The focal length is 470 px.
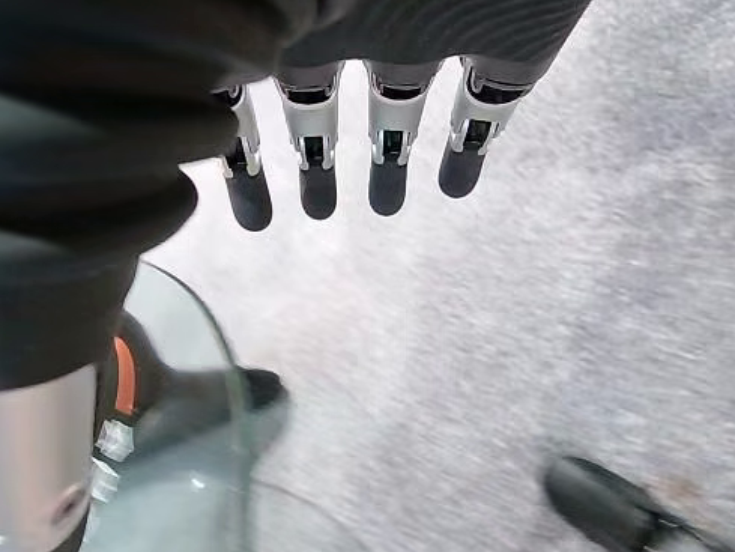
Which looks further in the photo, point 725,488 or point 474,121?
point 725,488

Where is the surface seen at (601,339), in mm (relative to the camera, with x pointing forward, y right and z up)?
(600, 288, -79)

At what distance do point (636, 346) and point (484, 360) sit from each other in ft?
0.578

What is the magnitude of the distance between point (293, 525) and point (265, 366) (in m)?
0.241

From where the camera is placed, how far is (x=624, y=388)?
1.875 ft

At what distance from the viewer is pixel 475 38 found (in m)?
0.100

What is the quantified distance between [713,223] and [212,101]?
700 millimetres

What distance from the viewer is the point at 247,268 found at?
0.839 m

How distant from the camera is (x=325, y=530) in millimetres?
628

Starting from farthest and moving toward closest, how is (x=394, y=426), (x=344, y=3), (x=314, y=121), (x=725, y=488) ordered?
1. (x=394, y=426)
2. (x=725, y=488)
3. (x=314, y=121)
4. (x=344, y=3)

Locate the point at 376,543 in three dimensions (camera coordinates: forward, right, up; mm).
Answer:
(599, 11, -348)

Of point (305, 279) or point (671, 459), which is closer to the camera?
point (671, 459)

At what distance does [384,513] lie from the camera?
610 mm

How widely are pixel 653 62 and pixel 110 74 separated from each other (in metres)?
0.843

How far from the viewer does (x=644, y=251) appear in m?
0.622

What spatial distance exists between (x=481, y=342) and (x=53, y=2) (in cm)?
64.6

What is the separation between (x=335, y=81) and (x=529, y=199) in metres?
0.622

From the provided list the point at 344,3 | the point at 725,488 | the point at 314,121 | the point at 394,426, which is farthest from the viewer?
the point at 394,426

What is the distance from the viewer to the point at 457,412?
0.626 metres

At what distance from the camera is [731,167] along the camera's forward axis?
62.7cm

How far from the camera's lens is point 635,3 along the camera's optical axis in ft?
2.510

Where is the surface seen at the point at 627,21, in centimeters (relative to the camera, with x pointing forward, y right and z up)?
(75.7, 38.3, 37.3)

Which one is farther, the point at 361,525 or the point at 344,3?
the point at 361,525
